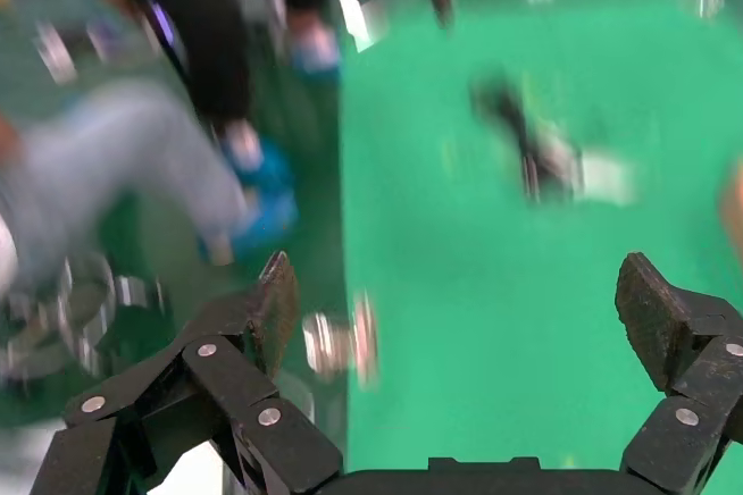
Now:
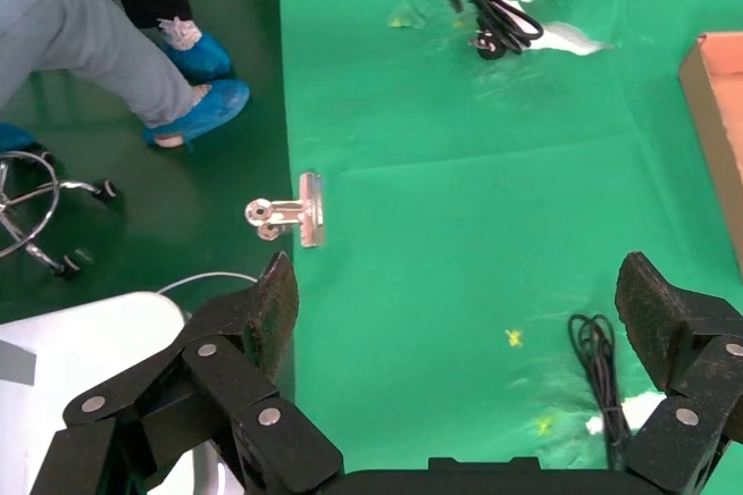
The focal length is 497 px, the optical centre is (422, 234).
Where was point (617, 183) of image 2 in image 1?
hidden
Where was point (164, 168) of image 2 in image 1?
[213, 279]
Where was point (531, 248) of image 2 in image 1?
[583, 378]
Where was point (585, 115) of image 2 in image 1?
[627, 244]
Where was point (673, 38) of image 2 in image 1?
[705, 169]
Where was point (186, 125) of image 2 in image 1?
[240, 240]
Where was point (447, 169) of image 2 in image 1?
[496, 297]
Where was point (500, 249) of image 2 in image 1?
[552, 379]
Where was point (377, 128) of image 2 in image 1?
[428, 257]
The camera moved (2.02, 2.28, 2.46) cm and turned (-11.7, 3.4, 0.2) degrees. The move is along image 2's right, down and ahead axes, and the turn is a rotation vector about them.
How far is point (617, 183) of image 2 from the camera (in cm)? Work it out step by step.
In image 1: hidden, so can't triangulate
Depth ≈ 46.5 cm
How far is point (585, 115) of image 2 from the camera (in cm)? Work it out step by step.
In image 1: (627, 244)
Lens distortion: small
Without the rotation = (627, 244) rotated by (11.7, -3.4, -0.2) degrees = (596, 142)
Shift in y = 142 - 115 = 27 px
Pixels from centre = 142 - 234 = -92 px
Depth = (focal length · move down - pixels from centre · move ahead) / shift = (497 · 2.28 - (-92) · 2.46) / 27 = (1133.16 - (-226.32)) / 27 = 1359.48 / 27 = 50.4 cm
